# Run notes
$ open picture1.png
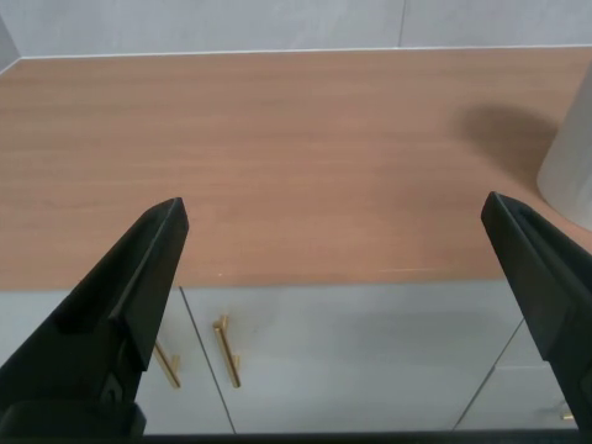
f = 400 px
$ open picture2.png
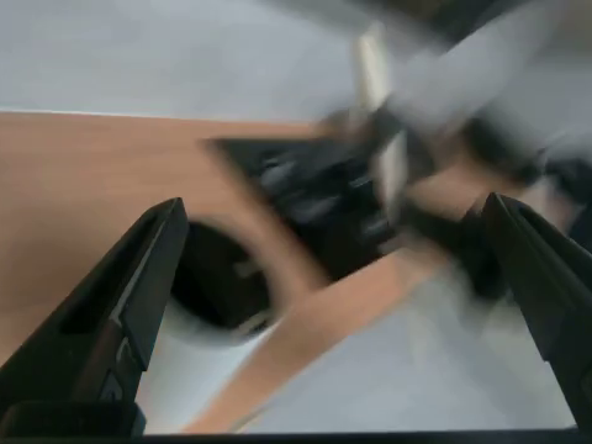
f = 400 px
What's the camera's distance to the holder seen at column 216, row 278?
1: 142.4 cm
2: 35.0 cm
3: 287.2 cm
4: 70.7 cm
2
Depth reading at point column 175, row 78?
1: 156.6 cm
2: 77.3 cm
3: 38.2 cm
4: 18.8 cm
2
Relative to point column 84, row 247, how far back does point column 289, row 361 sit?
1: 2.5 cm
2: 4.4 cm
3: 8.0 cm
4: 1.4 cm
3
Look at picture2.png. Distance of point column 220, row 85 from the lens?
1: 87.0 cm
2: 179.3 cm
1
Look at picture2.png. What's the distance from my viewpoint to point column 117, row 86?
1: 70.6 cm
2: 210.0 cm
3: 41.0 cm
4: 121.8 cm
1
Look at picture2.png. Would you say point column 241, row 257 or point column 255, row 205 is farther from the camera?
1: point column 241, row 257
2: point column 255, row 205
2
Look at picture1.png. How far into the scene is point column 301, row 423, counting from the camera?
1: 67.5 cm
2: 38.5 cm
1
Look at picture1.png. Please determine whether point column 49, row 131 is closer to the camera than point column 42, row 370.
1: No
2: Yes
1
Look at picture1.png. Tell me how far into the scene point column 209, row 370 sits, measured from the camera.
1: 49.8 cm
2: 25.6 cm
1
